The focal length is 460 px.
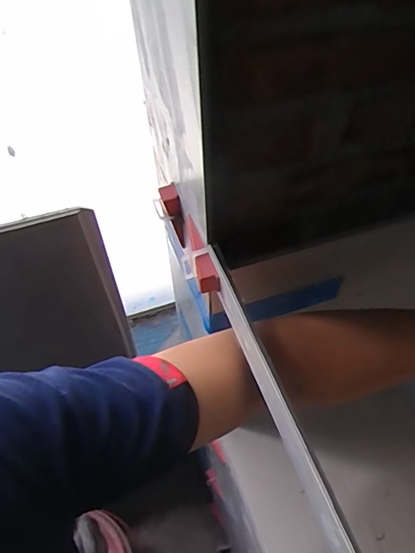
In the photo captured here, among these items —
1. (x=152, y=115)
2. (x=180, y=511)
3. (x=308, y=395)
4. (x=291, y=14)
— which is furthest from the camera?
(x=180, y=511)

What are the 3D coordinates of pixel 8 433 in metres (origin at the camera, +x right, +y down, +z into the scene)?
(-0.098, 0.078, 0.238)

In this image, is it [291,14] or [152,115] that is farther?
[152,115]

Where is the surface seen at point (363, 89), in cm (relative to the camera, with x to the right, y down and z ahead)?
(12.3, -14.7, 36.1)

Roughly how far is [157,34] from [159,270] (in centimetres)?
73.9

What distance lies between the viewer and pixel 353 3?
0.988ft

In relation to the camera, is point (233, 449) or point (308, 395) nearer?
point (308, 395)

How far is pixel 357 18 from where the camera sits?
1.019 feet

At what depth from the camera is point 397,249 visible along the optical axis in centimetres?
47.4

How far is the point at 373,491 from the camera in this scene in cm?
62.1

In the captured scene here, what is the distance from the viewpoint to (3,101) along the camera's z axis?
1.983 feet

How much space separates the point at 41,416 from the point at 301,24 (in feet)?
0.922

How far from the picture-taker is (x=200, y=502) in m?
1.332

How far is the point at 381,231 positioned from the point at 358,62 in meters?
0.160

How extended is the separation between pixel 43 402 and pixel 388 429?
0.529 m

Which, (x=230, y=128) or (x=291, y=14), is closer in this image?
(x=291, y=14)

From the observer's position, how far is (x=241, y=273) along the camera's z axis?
0.412 meters

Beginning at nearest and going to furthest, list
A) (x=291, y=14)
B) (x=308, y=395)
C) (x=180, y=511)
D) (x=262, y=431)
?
(x=291, y=14), (x=308, y=395), (x=262, y=431), (x=180, y=511)

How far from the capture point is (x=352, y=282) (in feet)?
1.639

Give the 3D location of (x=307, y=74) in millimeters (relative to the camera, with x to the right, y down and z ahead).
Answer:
(72, -144, 332)

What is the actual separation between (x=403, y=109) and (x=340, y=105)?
0.068 m

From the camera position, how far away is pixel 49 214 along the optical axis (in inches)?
29.13

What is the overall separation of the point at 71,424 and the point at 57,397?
1.7 cm
